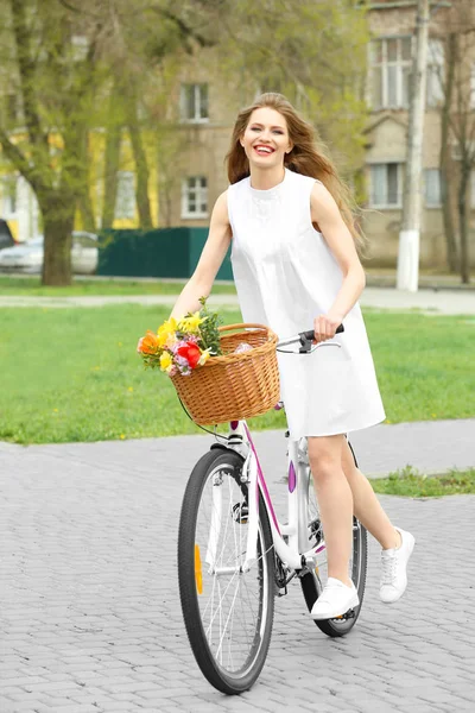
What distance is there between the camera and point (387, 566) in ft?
18.3

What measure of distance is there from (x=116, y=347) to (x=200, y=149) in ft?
126

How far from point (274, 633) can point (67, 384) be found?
9.47m

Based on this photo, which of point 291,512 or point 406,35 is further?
point 406,35

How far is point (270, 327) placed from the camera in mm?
4984

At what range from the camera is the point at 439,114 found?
50312 mm

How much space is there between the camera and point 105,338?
2006 cm

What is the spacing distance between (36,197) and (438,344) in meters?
17.8

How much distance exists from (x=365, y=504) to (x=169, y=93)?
31410 mm

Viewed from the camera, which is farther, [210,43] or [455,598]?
[210,43]

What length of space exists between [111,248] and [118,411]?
3423 centimetres

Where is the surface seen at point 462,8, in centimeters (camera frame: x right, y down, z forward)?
(609, -940, 4162)

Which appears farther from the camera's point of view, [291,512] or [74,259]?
[74,259]

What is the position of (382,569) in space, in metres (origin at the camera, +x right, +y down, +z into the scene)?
(0.53, 0.77, 5.59)

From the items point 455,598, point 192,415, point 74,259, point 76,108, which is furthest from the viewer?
point 74,259

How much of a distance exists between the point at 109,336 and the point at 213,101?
36561mm

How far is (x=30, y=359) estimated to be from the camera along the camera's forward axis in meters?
17.2

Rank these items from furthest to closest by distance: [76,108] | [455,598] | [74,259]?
1. [74,259]
2. [76,108]
3. [455,598]

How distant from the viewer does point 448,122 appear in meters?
43.3

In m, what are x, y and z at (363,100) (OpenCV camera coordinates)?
(3.10, -6.27, 37.69)

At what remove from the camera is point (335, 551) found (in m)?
5.25

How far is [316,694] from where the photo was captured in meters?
4.73

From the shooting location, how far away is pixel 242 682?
4742 mm
